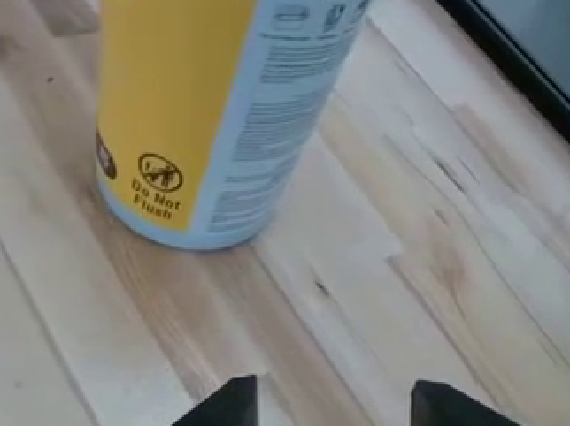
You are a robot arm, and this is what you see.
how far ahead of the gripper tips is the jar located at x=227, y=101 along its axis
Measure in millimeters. About 148 mm
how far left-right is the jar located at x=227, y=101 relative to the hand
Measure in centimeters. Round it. Left by 3 cm
